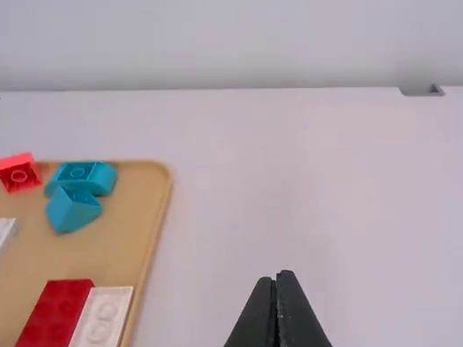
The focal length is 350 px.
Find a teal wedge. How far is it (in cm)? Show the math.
Location: (72, 210)
Endpoints: (61, 186), (81, 227)
Span in the image = sqrt((81 - 61)**2 + (227 - 186)**2) = 46 px
Actual span ~ 4.2 cm
Depth = focal length * actual span / span in the image = 350 * 4.2 / 46 = 32.0 cm
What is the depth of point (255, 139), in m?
0.435
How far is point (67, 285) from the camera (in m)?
0.254
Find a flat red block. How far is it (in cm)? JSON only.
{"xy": [51, 324], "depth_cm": 23.4}
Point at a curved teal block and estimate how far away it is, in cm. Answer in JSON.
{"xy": [92, 178], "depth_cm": 34.2}
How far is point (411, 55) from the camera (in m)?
0.542
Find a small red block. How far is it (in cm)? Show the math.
Location: (18, 171)
Endpoints: (12, 156), (22, 190)
Span in the image = sqrt((22 - 12)**2 + (190 - 156)**2) = 35 px
Actual span ~ 3.7 cm
Depth = focal length * actual span / span in the image = 350 * 3.7 / 35 = 37.0 cm
